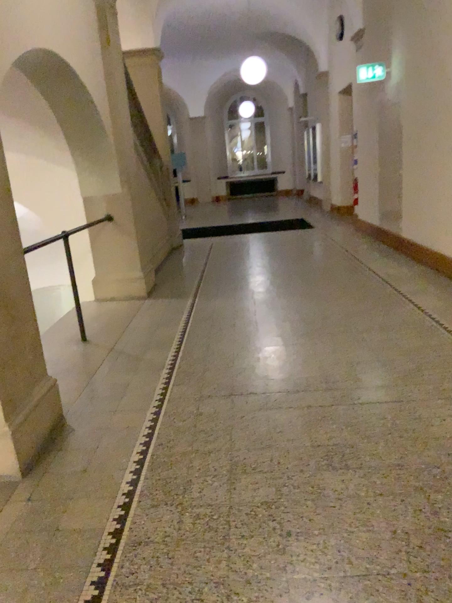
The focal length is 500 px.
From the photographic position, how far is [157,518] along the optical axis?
6.57 ft

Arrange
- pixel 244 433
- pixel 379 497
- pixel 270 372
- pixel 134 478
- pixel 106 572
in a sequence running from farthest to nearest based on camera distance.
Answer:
pixel 270 372
pixel 244 433
pixel 134 478
pixel 379 497
pixel 106 572

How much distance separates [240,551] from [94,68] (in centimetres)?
429

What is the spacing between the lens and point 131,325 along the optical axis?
178 inches

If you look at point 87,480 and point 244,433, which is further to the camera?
point 244,433

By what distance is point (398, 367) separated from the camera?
3.19 m

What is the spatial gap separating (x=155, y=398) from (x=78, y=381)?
0.62 m

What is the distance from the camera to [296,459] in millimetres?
2324

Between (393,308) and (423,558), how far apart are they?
9.36 ft

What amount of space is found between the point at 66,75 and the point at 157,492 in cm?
354

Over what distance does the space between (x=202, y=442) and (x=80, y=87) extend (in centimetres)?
346

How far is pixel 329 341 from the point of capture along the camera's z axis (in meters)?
3.72

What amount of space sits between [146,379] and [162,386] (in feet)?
0.61

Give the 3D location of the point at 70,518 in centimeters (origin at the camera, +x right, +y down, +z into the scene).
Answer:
(-63, 91, 204)

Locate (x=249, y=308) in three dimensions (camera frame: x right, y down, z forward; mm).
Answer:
(230, 128, 4660)

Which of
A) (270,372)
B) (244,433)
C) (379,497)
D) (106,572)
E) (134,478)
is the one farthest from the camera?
(270,372)

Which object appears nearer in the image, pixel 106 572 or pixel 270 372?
pixel 106 572

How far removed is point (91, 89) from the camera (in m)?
4.61

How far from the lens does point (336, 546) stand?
179cm

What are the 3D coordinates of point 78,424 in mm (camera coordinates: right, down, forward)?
(-830, 727, 2809)

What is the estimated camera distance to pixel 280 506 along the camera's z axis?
6.61 ft

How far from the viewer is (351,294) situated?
4848 millimetres

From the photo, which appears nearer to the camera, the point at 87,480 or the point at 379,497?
the point at 379,497
